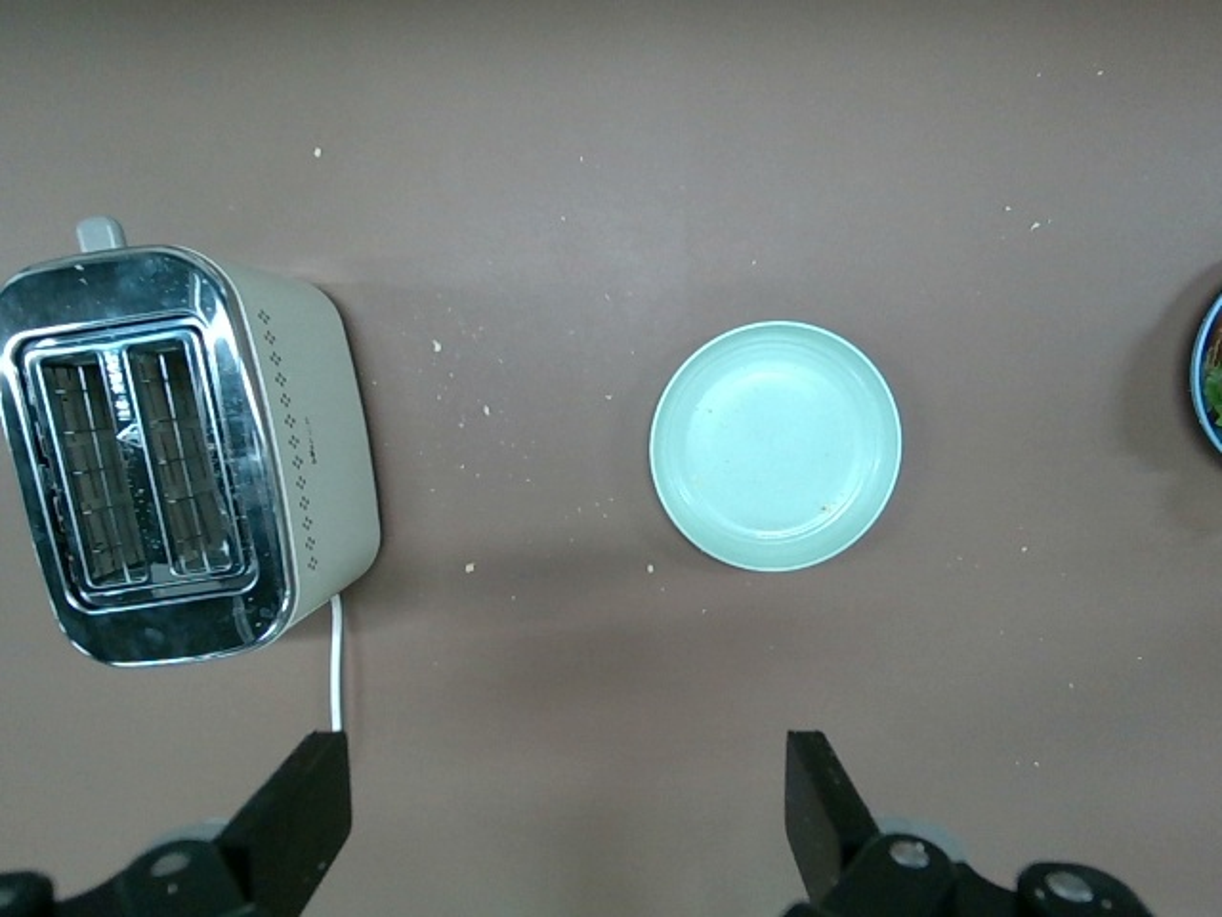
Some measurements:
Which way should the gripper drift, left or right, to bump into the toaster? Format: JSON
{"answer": "left"}

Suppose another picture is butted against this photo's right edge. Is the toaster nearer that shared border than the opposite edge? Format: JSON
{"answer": "no"}

